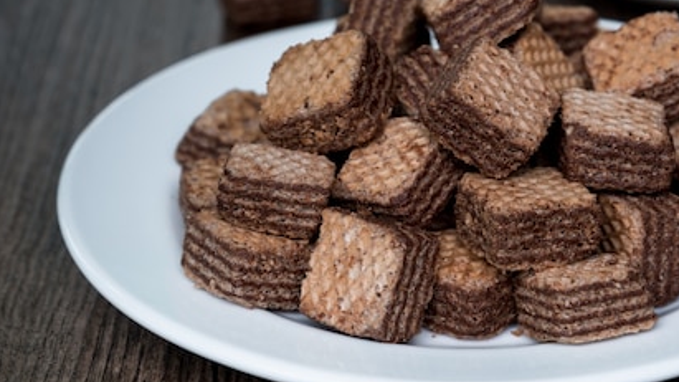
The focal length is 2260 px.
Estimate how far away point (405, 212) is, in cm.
43.4
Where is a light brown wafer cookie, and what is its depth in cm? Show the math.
Pixel: (369, 276)
Opposite edges: (309, 260), (430, 295)
Size in pixels = sqrt((430 - 309)**2 + (295 - 260)**2) = 126 px
True size ~ 2.3 cm
Depth = focal length * true size / size in pixels = 2260 * 2.3 / 126 = 41.3 cm
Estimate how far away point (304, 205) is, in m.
0.43
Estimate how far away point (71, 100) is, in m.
0.57
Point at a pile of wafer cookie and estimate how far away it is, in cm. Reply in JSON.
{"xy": [473, 167], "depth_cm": 44.2}
